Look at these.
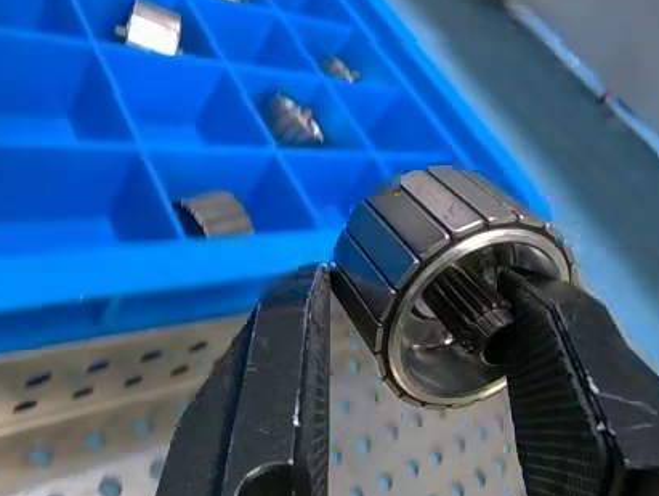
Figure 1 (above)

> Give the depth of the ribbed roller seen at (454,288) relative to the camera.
9.4 centimetres
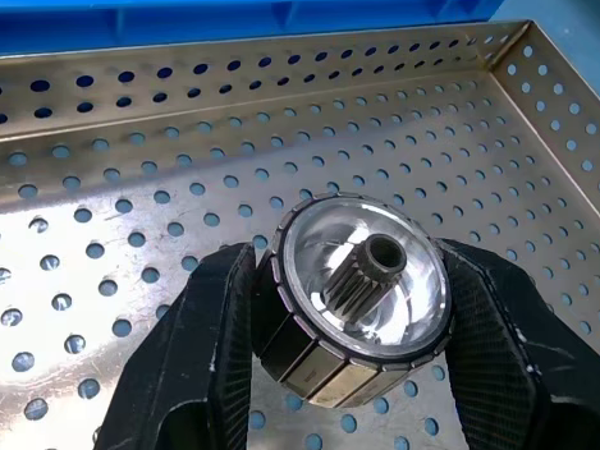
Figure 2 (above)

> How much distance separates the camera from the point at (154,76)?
19.1 centimetres
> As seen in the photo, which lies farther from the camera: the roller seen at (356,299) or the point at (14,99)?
the point at (14,99)
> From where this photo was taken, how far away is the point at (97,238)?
17.9 centimetres
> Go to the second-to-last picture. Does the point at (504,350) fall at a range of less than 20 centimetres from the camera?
yep
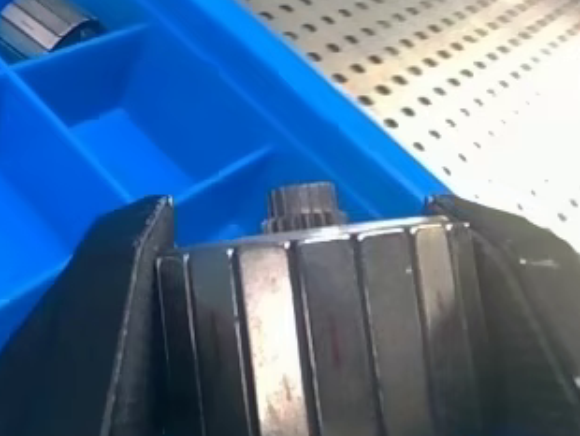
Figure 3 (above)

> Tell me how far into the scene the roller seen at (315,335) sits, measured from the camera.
8.1 centimetres
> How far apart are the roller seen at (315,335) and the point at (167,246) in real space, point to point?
2.6 centimetres
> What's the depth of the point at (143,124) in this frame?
23.1 centimetres
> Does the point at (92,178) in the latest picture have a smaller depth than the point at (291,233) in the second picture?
nope
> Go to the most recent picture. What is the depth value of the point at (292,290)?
8.1 centimetres
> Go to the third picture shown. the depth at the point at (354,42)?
34.6 centimetres
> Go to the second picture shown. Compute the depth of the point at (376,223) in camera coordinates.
9.4 centimetres
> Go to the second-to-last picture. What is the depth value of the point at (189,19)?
18.2 centimetres
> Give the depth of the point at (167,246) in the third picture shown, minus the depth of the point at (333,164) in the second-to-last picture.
-14.0 centimetres
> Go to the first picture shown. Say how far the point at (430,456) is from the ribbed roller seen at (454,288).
16.6 centimetres
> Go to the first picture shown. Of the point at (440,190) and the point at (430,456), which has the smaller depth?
the point at (440,190)
